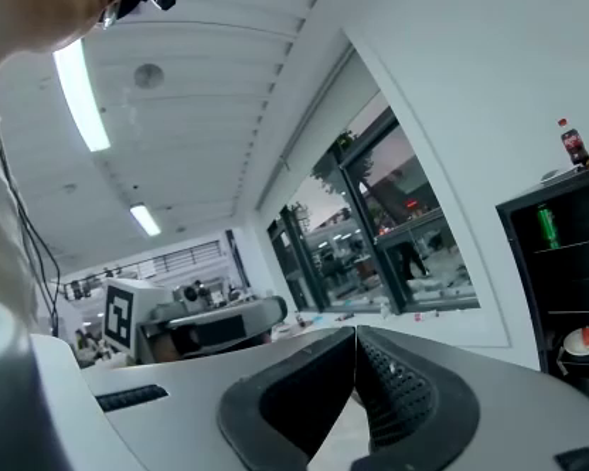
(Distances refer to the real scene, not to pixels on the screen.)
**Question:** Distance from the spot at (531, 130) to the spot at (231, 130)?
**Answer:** 285 centimetres

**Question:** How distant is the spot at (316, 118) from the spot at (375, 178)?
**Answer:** 94 centimetres

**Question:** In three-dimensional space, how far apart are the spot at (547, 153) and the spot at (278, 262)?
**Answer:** 408 centimetres

